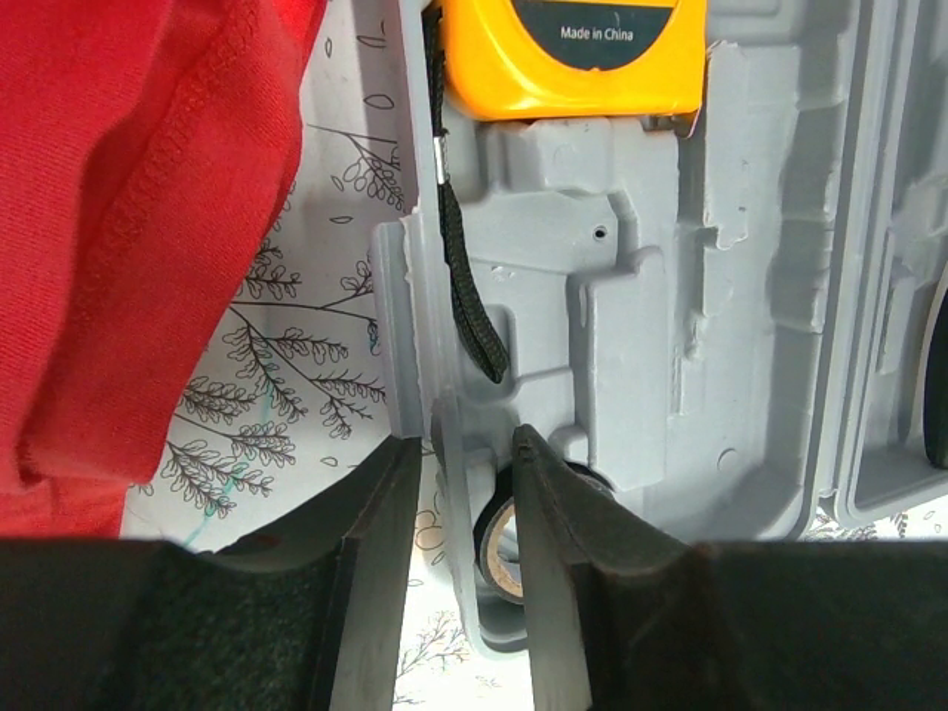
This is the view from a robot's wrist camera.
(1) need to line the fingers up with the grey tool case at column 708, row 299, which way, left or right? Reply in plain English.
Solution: Right, as far as I can tell.
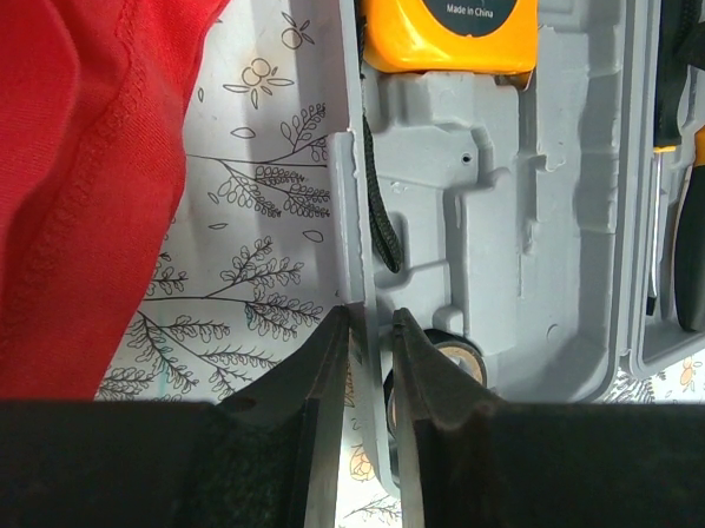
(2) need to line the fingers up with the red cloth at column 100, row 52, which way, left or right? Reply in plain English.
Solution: Left, as far as I can tell.
